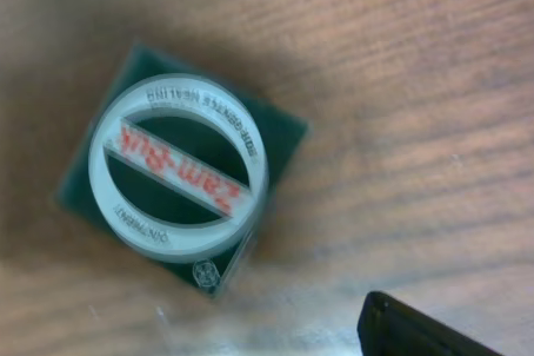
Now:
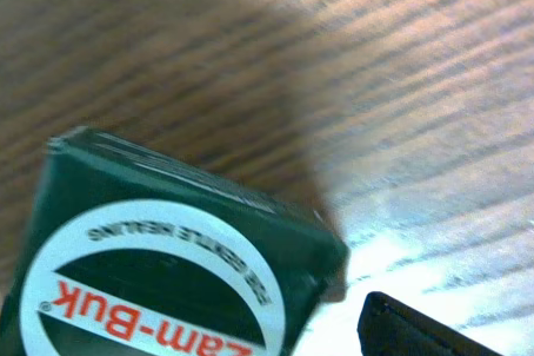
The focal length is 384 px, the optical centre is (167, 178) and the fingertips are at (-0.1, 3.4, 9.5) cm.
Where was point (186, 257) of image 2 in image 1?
[204, 116]
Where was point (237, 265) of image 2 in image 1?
[236, 125]
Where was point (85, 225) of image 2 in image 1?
[145, 91]
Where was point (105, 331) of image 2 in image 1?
[145, 164]
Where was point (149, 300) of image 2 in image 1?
[176, 142]
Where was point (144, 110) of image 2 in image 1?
[189, 47]
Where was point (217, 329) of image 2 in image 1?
[218, 169]
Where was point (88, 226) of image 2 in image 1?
[147, 92]
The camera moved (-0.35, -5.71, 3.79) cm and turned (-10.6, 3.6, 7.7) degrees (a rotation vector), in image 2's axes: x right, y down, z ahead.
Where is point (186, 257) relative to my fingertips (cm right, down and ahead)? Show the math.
In image 1: (204, 116)
Lens distortion: small
Corrected for the turn = (204, 116) rotated by (10.6, -3.6, -7.7) degrees = (167, 37)
Parallax in y = 37 - 257 = -220 px
Pixels from centre = 37 - 178 = -141 px
Depth = (focal length * move down - pixels from centre * move ahead) / parallax = (384 * (-5.71) - (-141) * 3.79) / (-220) = (-2192.64 - (-534.39)) / (-220) = -1658.25 / (-220) = 7.5 cm
Right of the camera = (x - centre x) * depth / focal length = (186 - 167) * 7.5 / 384 = 0.4 cm
Down from the camera = (y - centre y) * depth / focal length = (257 - 178) * 7.5 / 384 = 1.5 cm
Offset = (right, down, depth) - fingertips = (0.4, 1.5, 7.5) - (-0.1, 3.4, 9.5) = (0.5, -1.9, -2.0) cm
Between the fingers? no
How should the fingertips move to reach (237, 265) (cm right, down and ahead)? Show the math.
In image 1: (236, 125)
Lens distortion: small
Corrected for the turn = (236, 125) rotated by (10.6, -3.6, -7.7) degrees = (201, 43)
Parallax in y = 43 - 265 = -222 px
Pixels from centre = 43 - 178 = -135 px
Depth = (focal length * move down - pixels from centre * move ahead) / parallax = (384 * (-5.71) - (-135) * 3.79) / (-222) = (-2192.64 - (-511.65)) / (-222) = -1680.99 / (-222) = 7.6 cm
Right of the camera = (x - centre x) * depth / focal length = (237 - 167) * 7.6 / 384 = 1.4 cm
Down from the camera = (y - centre y) * depth / focal length = (265 - 178) * 7.6 / 384 = 1.7 cm
Offset = (right, down, depth) - fingertips = (1.4, 1.7, 7.6) - (-0.1, 3.4, 9.5) = (1.5, -1.7, -1.9) cm
Between the fingers? no
